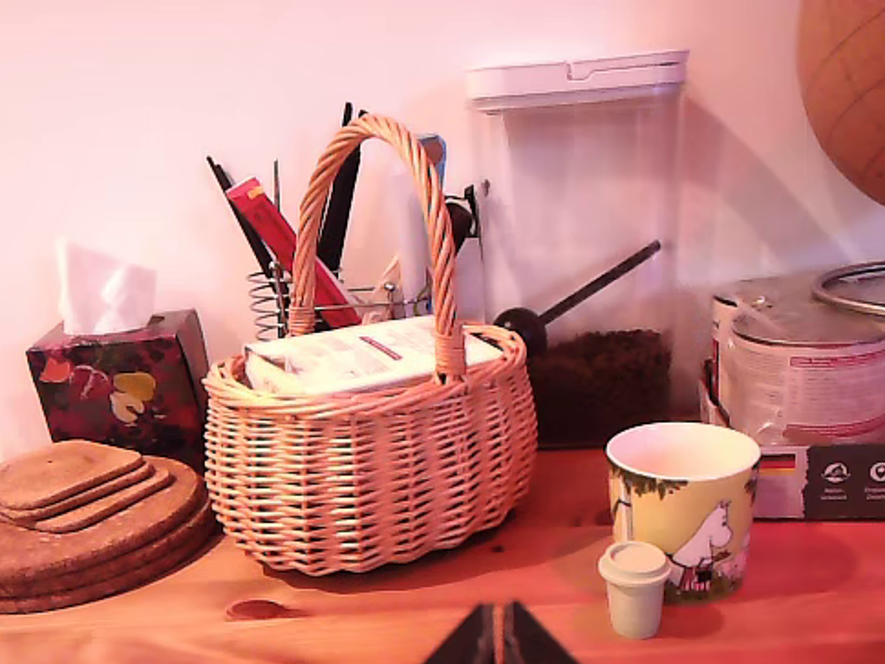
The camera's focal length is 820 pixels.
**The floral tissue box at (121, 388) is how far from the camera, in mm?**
It's roughly 647 mm from the lens.

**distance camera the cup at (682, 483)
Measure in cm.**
About 40.7 cm from the camera.

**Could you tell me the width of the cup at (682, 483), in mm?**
Around 71 mm across.

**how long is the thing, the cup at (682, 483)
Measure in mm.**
That's around 103 mm.

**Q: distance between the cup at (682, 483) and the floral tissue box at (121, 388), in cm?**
I'd say 45.0 cm.

